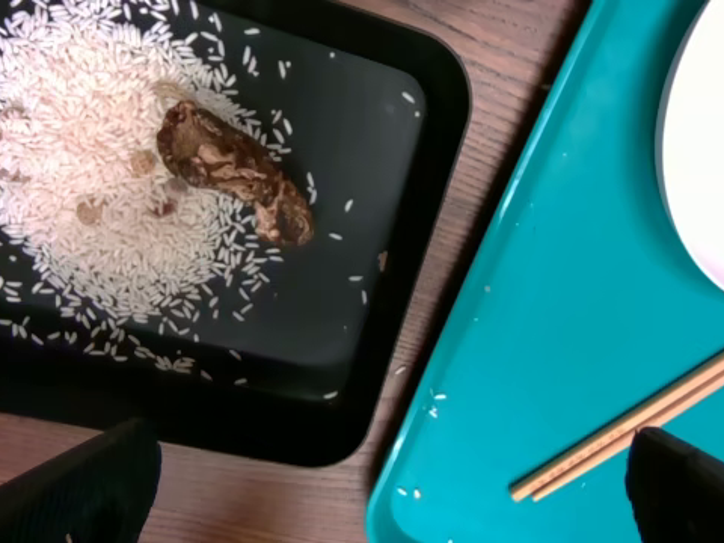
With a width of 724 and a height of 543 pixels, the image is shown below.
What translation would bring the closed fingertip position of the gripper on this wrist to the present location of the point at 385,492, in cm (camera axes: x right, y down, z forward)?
(0.7, 8.6, 16.9)

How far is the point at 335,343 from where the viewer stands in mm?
245

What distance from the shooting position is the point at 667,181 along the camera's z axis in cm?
20.7

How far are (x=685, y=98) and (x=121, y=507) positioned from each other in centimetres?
25.2

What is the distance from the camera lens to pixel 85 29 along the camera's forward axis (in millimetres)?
200

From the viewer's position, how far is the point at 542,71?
21.2 cm

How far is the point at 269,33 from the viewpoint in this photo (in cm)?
20.2

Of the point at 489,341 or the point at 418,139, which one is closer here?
the point at 418,139

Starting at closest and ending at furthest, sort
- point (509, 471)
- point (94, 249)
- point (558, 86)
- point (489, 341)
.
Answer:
point (558, 86)
point (94, 249)
point (489, 341)
point (509, 471)

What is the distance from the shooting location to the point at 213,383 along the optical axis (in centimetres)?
24.9

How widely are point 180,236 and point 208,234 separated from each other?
12mm

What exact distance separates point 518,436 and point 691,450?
0.660 feet

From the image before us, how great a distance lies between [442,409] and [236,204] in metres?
0.147

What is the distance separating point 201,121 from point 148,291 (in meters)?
0.086

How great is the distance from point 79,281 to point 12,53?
0.095m

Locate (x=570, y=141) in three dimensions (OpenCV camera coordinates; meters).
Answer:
(0.096, -0.060, 0.218)

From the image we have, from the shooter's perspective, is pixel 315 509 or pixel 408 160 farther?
pixel 315 509

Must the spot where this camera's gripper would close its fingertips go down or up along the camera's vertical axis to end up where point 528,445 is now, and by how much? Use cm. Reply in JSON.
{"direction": "down", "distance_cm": 6.3}

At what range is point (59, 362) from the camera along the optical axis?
241 mm

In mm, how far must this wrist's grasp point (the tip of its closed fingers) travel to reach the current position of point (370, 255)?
143

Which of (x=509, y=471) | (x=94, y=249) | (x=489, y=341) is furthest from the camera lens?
(x=509, y=471)

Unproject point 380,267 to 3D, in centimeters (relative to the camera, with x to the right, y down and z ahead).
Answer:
(0.9, -0.2, 23.3)

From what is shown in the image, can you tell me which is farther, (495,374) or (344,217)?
(495,374)

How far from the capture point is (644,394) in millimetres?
259

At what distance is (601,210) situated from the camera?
0.748 feet

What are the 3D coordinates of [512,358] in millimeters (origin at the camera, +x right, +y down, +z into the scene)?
(78, 45, 250)

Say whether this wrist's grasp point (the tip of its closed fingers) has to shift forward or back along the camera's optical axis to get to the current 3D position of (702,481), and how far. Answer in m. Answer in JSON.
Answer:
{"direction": "back", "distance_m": 0.025}
